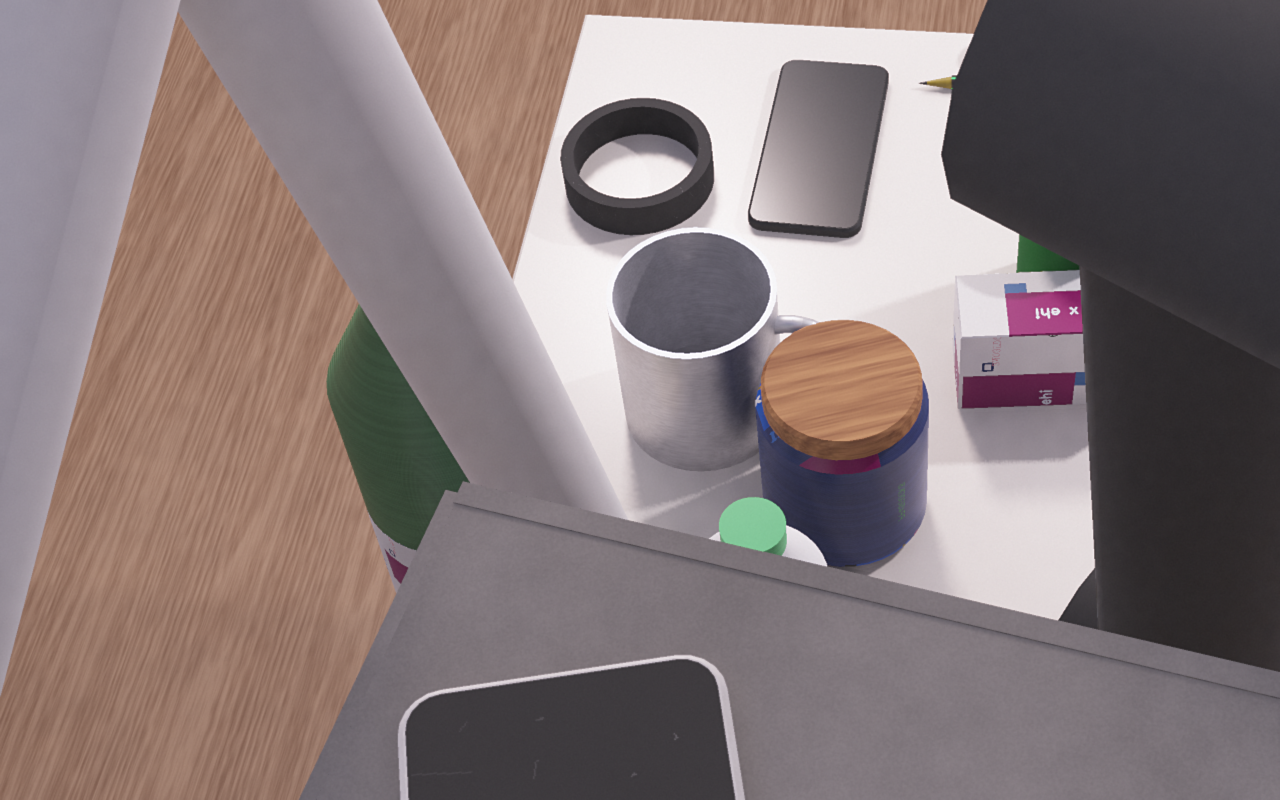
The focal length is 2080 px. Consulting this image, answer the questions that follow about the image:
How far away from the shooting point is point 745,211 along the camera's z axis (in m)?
1.25

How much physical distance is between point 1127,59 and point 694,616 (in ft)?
0.55

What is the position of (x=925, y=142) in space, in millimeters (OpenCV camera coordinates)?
(174, -157, 1268)

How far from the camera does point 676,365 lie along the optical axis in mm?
1063

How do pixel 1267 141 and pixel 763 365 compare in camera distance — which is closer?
pixel 1267 141

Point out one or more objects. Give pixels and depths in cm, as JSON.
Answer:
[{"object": "mug", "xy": [691, 315], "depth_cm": 116.4}]

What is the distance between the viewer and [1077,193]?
515 mm

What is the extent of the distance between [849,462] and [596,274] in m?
0.27

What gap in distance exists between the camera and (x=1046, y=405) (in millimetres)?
1139

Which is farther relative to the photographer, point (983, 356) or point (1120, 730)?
point (983, 356)

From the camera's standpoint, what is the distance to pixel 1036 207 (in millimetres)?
527

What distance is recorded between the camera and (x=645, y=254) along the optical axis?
3.646 feet

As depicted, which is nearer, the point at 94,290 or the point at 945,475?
the point at 94,290

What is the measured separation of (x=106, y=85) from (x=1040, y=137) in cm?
22.3

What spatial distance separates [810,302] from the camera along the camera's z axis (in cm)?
120.0

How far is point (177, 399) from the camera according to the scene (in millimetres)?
2120

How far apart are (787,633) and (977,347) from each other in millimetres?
634

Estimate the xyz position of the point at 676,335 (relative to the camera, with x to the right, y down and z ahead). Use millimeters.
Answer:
(21, -36, 1174)
